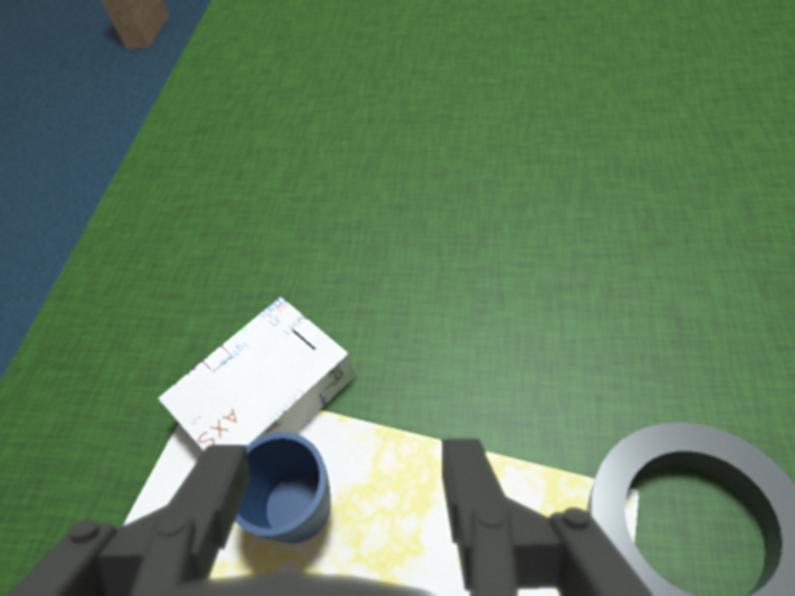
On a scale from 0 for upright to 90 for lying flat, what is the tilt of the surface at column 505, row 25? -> Around 90 degrees
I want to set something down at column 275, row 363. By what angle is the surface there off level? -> Around 0 degrees
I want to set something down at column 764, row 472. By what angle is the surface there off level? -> Around 0 degrees
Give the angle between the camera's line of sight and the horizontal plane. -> Around 54 degrees
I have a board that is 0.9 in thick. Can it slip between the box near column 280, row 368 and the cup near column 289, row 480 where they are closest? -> No
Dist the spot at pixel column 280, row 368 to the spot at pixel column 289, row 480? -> Around 2.8 in
